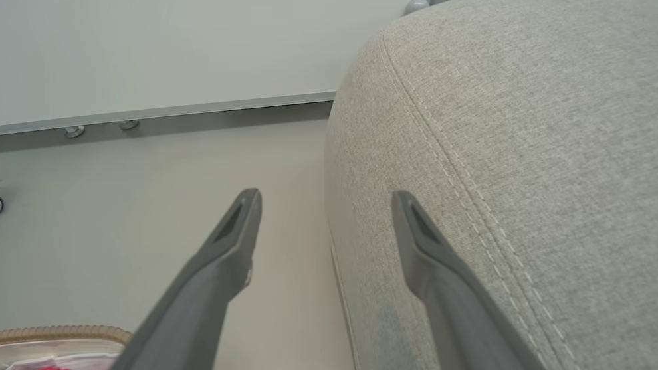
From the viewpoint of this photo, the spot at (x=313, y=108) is 0.693 m away.
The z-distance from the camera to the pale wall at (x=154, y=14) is 0.449 m.
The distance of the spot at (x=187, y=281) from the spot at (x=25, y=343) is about 0.336 m.
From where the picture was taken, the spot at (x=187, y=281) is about 0.073 m away.
